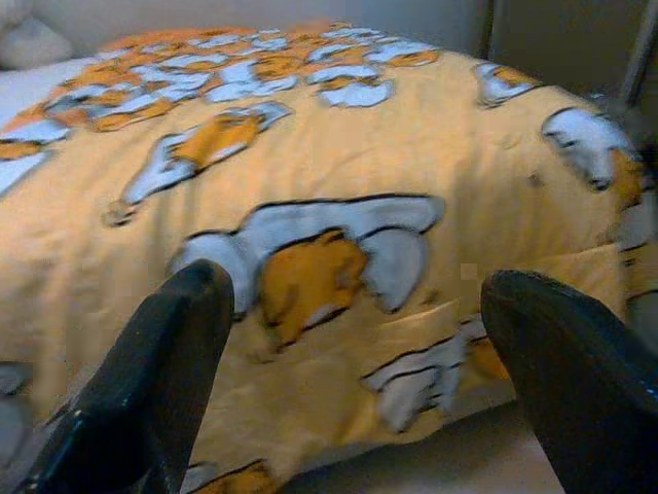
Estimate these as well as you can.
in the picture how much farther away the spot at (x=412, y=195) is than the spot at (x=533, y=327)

39.7 cm

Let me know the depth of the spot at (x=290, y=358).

49.1 cm

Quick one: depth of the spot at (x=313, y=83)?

69.2 cm

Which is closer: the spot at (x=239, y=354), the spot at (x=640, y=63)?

the spot at (x=239, y=354)

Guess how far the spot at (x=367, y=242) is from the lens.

47.4 cm

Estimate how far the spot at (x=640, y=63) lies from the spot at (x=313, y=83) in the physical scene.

94.5 cm

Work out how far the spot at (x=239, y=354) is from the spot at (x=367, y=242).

19.4 cm

